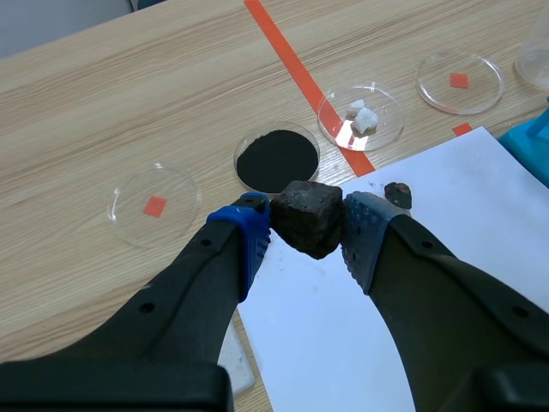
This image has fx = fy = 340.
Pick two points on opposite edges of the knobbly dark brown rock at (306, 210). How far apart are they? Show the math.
True size ≈ 3.3 cm
Edges: (306, 182), (306, 253)
Size in pixels = 253 - 182 = 71 px
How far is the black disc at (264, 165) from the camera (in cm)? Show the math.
True size ≈ 8.4 cm
Edges: (239, 177), (313, 145)
Size in pixels = √((313 - 239)² + (177 - 145)²) = 81 px
Depth = focal length · true size / size in pixels = 340 · 8.4 / 81 = 35.3 cm
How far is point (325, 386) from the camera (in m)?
0.257
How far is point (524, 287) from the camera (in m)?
0.275
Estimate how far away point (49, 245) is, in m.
0.332
